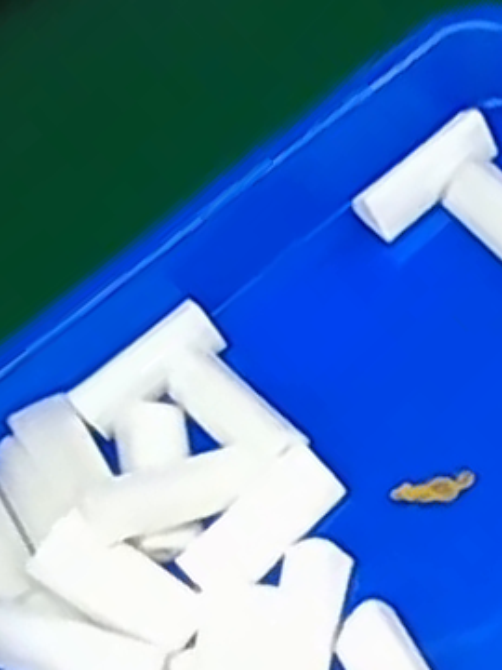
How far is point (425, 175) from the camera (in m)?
0.369
